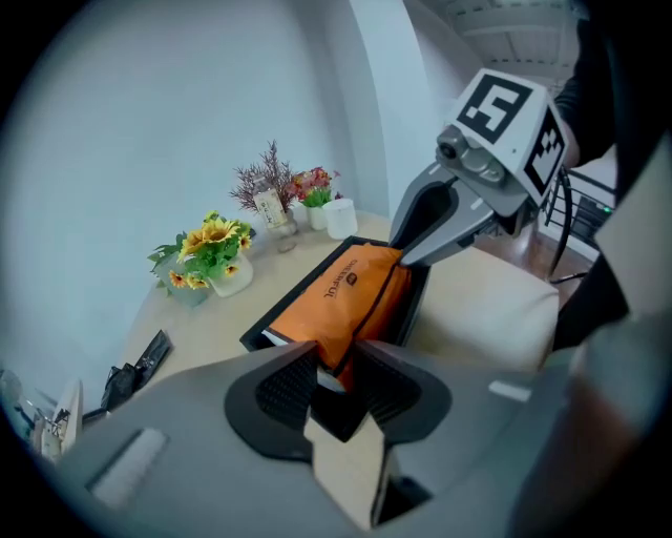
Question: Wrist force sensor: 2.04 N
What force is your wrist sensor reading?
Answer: 2.04 N

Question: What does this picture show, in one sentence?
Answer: Two grippers are at an orange pack in a black tray on a table decorated with flowers.

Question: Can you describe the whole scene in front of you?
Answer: A light-coloured table holds an orange pack in a black tray, with a gripper at each end of it. Potted yellow flowers, a vase with dark reddish sprigs and a pot of red flowers stand near a pale wall. Something black and shiny lies on the left side of the table.

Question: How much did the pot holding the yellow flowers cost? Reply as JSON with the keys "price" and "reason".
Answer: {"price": null, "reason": "I can't tell what the pot cost from a photo."}

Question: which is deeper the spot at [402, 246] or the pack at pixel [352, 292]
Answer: the spot at [402, 246]

